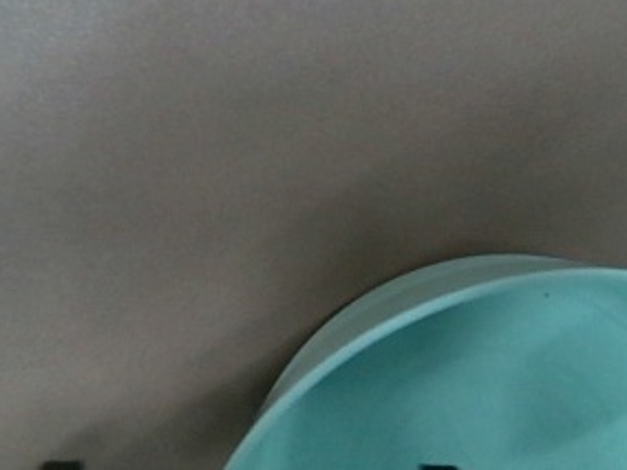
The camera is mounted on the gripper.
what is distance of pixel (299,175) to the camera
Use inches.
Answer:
approx. 6.1 in
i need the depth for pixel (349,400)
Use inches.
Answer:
approx. 6.6 in
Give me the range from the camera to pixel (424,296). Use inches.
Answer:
approx. 5.3 in
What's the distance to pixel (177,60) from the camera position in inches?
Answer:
approx. 5.7 in
